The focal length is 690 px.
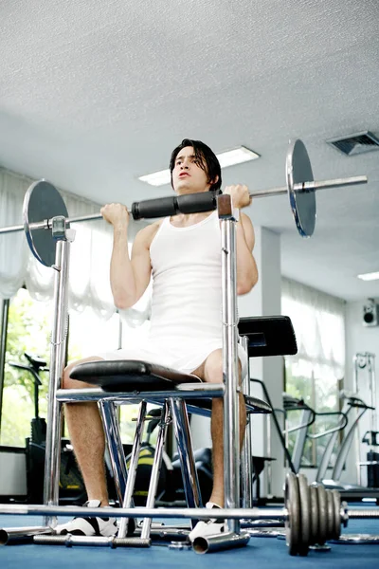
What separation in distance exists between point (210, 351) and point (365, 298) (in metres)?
8.62

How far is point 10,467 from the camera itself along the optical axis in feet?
18.2

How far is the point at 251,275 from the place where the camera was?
217cm

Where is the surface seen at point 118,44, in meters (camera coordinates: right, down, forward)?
(-0.41, -1.41, 4.06)

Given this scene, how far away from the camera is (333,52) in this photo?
13.6 feet

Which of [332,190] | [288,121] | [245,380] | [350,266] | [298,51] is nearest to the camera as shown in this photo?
[245,380]

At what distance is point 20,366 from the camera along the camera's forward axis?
486cm

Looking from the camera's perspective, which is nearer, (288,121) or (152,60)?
(152,60)

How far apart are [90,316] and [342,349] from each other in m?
4.91

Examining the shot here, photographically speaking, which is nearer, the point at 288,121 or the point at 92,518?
the point at 92,518

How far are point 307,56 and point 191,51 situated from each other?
70cm

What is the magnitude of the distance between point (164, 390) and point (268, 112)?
3.51m

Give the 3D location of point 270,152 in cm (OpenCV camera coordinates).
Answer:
(65, -106, 553)

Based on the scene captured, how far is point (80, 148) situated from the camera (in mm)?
5535

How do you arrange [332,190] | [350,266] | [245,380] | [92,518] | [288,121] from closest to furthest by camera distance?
[92,518], [245,380], [288,121], [332,190], [350,266]

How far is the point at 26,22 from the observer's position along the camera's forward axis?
3.86 meters

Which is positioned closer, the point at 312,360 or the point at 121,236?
the point at 121,236

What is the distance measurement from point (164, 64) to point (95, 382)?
3.00m

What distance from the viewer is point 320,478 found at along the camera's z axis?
701 centimetres

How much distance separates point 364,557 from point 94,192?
5225 millimetres

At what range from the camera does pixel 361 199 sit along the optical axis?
6.50 meters

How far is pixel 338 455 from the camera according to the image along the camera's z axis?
738 cm

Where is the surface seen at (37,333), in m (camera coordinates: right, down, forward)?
(-1.34, 0.43, 6.09)
